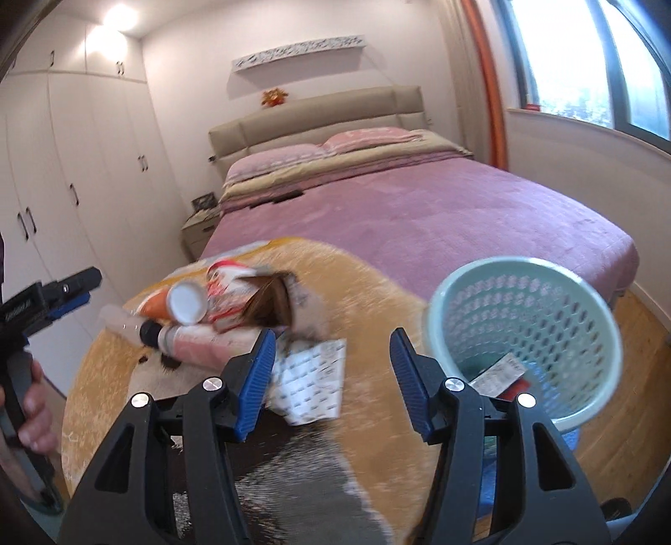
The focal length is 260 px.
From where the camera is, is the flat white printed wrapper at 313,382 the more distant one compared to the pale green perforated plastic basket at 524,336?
no

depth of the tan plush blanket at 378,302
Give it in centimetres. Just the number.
28.2

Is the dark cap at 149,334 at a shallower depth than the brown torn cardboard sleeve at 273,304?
no

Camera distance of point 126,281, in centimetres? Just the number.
116.3

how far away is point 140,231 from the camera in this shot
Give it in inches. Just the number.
54.9

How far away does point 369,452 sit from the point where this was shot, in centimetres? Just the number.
15.6

